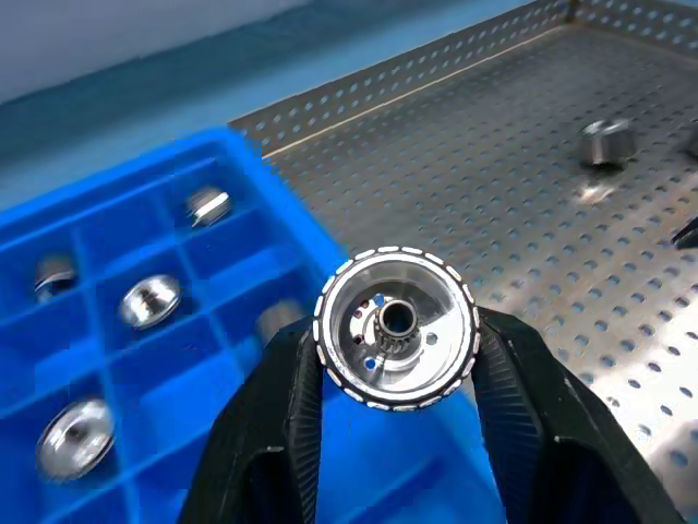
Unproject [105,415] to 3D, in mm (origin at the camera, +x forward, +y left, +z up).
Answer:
(185, 106, -65)

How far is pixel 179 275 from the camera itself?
23.7 cm

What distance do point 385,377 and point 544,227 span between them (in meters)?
0.226

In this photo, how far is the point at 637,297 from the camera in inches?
9.43

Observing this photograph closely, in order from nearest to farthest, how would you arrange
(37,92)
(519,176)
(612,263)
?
(612,263)
(519,176)
(37,92)

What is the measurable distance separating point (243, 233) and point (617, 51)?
1.351 ft

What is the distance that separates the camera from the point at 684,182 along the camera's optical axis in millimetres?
291

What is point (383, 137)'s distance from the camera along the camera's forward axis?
363 millimetres

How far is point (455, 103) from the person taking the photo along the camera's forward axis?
385mm

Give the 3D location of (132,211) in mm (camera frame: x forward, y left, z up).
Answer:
(253, 128, 32)

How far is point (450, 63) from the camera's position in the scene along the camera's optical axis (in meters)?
0.422

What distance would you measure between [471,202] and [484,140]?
3.02 inches

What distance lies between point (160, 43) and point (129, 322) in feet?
1.145

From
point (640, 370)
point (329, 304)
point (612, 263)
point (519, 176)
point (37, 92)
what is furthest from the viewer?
point (37, 92)

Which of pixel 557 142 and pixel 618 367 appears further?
pixel 557 142

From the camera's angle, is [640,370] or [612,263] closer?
[640,370]

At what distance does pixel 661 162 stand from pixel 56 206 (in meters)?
0.401

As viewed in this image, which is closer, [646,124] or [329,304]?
[329,304]

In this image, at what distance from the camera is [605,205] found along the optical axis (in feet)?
0.938

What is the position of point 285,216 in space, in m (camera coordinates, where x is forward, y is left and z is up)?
(0.211, 0.031, 0.024)

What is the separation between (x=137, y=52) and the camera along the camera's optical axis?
0.431 m

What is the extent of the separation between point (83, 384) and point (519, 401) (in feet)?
0.625

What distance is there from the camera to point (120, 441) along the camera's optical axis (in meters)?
0.169
